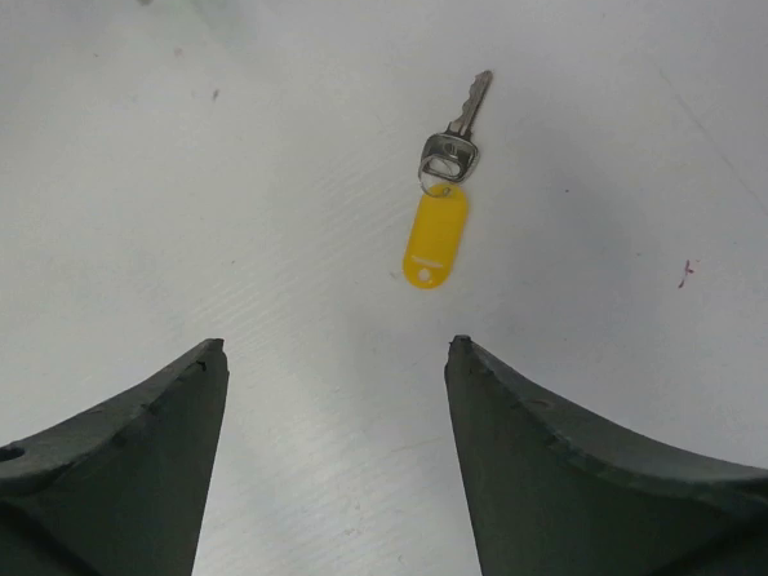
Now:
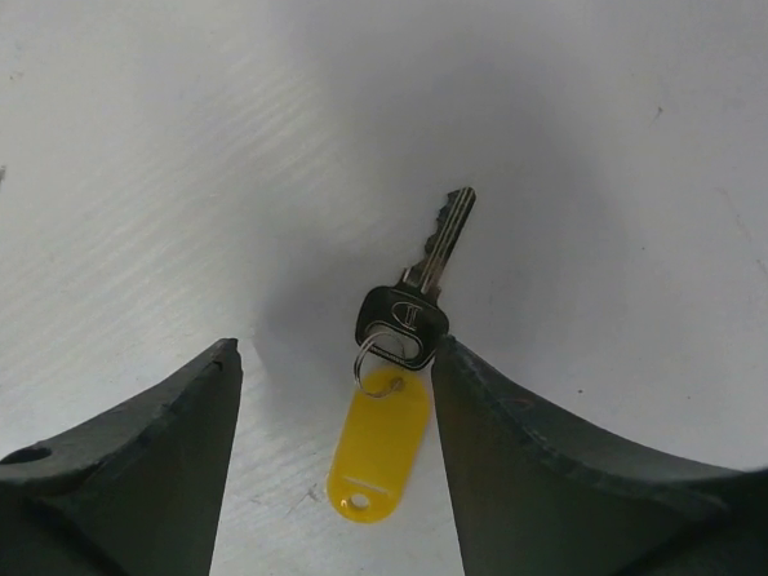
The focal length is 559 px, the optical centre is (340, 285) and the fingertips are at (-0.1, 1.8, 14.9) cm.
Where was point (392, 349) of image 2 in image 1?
[443, 170]
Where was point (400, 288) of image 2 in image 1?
[448, 133]
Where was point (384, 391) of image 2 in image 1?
[439, 195]
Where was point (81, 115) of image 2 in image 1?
[263, 56]
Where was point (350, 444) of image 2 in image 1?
[418, 235]
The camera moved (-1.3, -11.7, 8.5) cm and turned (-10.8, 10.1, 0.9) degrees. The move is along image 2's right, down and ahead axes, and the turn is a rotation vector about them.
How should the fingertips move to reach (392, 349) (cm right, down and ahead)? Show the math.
In image 1: (443, 170)
Lens distortion: small
With the camera's turn undone = (443, 170) rotated by (10.8, -10.1, -0.9) degrees = (343, 56)
Parallax in y = 56 - 349 = -293 px
Pixels from centre = 56 - 285 = -229 px
Depth = (focal length * move down - pixels from centre * move ahead) / parallax = (559 * (-11.7) - (-229) * 8.5) / (-293) = (-6540.3 - (-1946.5)) / (-293) = -4593.8 / (-293) = 15.7 cm
Right of the camera = (x - centre x) * depth / focal length = (392 - 340) * 15.7 / 559 = 1.5 cm
Down from the camera = (y - centre y) * depth / focal length = (349 - 285) * 15.7 / 559 = 1.8 cm
Offset = (right, down, depth) - fingertips = (1.5, 1.8, 15.7) - (-0.1, 1.8, 14.9) = (1.6, 0.0, 0.8) cm
Between the fingers? yes
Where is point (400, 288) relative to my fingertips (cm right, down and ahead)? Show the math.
In image 1: (448, 133)
Lens distortion: small
With the camera's turn undone = (448, 133) rotated by (10.8, -10.1, -0.9) degrees = (349, 15)
Parallax in y = 15 - 288 = -273 px
Pixels from centre = 15 - 285 = -270 px
Depth = (focal length * move down - pixels from centre * move ahead) / parallax = (559 * (-11.7) - (-270) * 8.5) / (-273) = (-6540.3 - (-2295)) / (-273) = -4245.3 / (-273) = 15.6 cm
Right of the camera = (x - centre x) * depth / focal length = (400 - 340) * 15.6 / 559 = 1.7 cm
Down from the camera = (y - centre y) * depth / focal length = (288 - 285) * 15.6 / 559 = 0.1 cm
Offset = (right, down, depth) - fingertips = (1.7, 0.1, 15.6) - (-0.1, 1.8, 14.9) = (1.8, -1.7, 0.7) cm
Between the fingers? no
